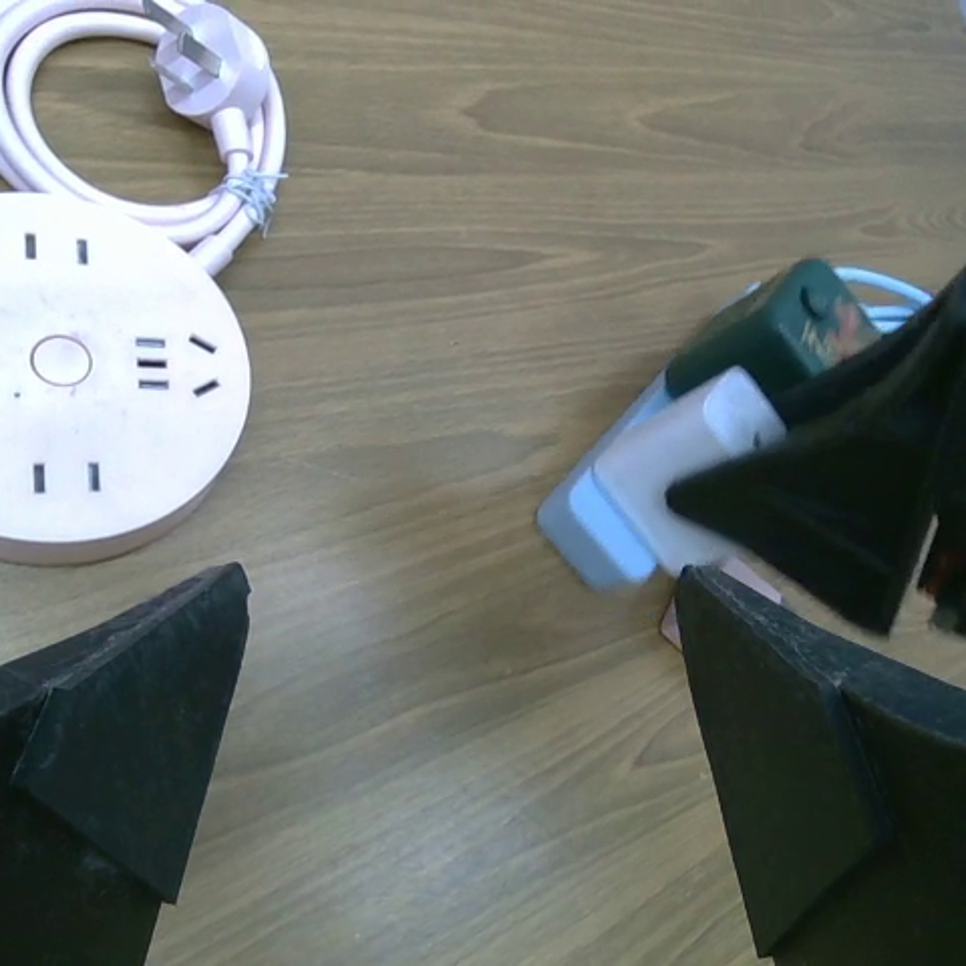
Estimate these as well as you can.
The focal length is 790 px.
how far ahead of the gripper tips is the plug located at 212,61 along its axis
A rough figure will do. About 19 cm.
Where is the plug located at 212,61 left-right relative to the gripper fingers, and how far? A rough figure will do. Left 9 cm.
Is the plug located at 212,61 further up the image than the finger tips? Yes.
